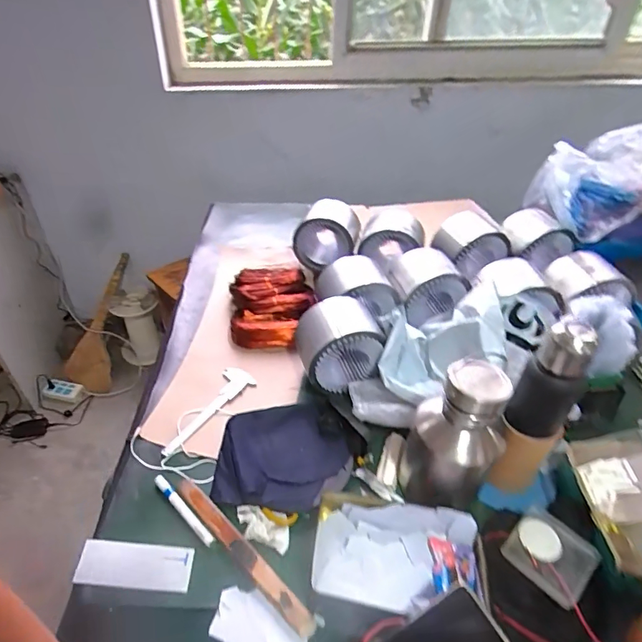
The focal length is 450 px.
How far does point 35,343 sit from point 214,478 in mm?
1579

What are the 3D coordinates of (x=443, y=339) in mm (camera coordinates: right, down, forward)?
(205, 33, 789)

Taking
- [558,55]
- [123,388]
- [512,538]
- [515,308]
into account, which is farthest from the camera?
[123,388]

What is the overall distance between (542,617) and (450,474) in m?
0.20

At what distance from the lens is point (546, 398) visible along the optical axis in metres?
0.62

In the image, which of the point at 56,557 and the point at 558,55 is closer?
the point at 56,557

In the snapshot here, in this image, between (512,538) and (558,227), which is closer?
(512,538)

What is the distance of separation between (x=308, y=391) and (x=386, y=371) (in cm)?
16.9

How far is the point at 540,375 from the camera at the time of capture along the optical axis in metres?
0.61

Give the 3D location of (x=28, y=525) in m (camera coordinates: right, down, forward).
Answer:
(-1.020, 0.712, 1.461)

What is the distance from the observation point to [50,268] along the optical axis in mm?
1913

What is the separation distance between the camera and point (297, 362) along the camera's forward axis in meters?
0.94

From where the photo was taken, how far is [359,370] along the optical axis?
0.86 m

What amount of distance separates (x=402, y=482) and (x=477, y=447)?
6.16 inches

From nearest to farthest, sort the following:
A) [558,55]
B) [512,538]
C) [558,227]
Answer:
1. [512,538]
2. [558,227]
3. [558,55]

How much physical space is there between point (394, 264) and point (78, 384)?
1.51 m

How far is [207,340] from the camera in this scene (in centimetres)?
97.5

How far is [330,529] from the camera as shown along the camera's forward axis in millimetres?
633

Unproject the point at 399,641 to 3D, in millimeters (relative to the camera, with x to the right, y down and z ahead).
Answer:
(90, 371, 515)

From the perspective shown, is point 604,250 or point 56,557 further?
point 56,557

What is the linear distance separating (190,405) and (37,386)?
4.494 feet

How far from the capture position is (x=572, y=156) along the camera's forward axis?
3.948 feet

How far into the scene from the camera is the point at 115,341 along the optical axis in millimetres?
1941
